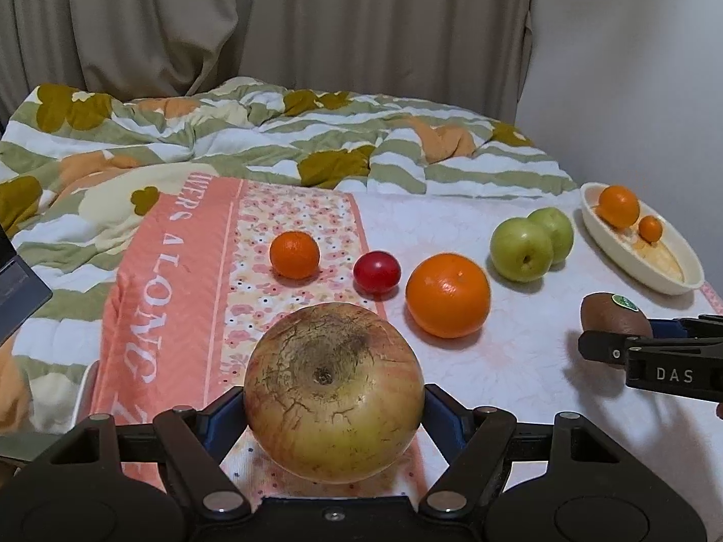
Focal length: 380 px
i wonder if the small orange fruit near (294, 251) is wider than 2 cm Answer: Yes.
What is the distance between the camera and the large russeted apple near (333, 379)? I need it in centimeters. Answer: 12.3 cm.
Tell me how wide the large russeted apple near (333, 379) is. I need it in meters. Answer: Probably around 0.064 m.
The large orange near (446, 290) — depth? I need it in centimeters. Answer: Around 22.8 cm.
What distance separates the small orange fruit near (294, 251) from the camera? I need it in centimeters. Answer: Close to 26.1 cm.
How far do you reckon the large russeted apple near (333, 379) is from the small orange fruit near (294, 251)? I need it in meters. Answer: About 0.154 m, straight-line.
